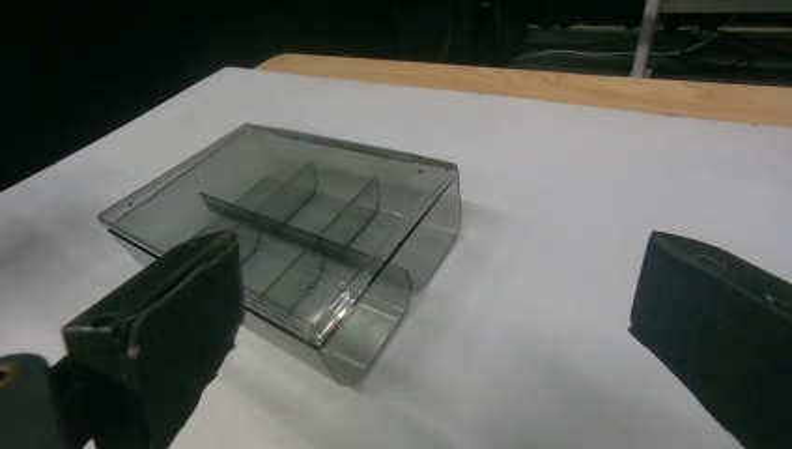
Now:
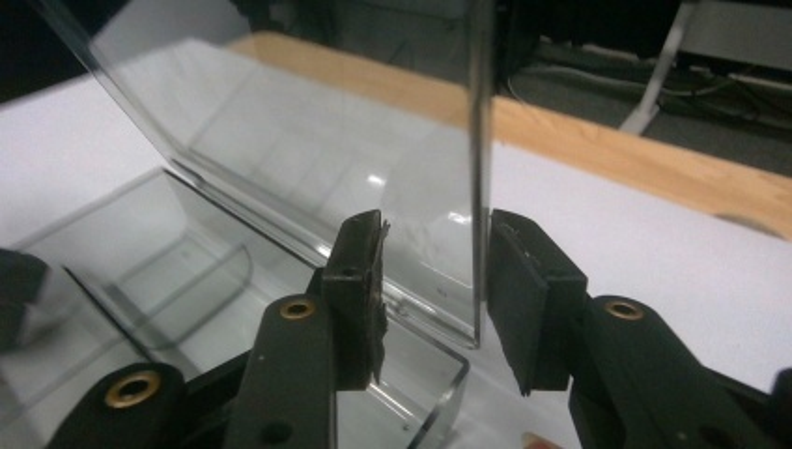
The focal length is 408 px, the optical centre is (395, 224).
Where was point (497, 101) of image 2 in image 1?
[474, 69]
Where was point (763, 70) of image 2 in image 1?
[750, 17]
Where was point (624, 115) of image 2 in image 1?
hidden
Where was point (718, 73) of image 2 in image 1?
[705, 29]
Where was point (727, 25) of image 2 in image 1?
out of view
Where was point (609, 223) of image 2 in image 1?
[560, 128]
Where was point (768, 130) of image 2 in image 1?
[764, 72]
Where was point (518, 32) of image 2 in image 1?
[504, 24]
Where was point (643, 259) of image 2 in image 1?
[583, 144]
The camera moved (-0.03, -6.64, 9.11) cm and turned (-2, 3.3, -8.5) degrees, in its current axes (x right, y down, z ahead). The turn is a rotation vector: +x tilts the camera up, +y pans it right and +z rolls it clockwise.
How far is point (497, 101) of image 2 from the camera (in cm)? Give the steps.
In image 1: (474, 69)
Lens distortion: small
With the camera's turn undone = (474, 69) rotated by (2, -3.3, 8.5) degrees = (474, 66)
Parallax in y = 66 - 101 = -35 px
Pixels from centre = 66 - 224 = -158 px
Depth = (focal length × move down - pixels from centre × move ahead) / parallax = (408 × (-6.64) - (-158) × 9.11) / (-35) = (-2709.12 - (-1439.38)) / (-35) = -1269.74 / (-35) = 36.3 cm
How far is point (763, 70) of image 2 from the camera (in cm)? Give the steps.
In image 1: (750, 17)
Lens distortion: small
With the camera's turn undone = (750, 17) rotated by (2, -3.3, 8.5) degrees = (742, 61)
Parallax in x = 742 - 763 = -21 px
Pixels from centre = 742 - 395 = 347 px
Depth = (focal length × move right - pixels from centre × move ahead) / parallax = (408 × (-0.03) - 347 × 9.11) / (-21) = (-12.24 - 3161.17) / (-21) = -3173.41 / (-21) = 151.1 cm
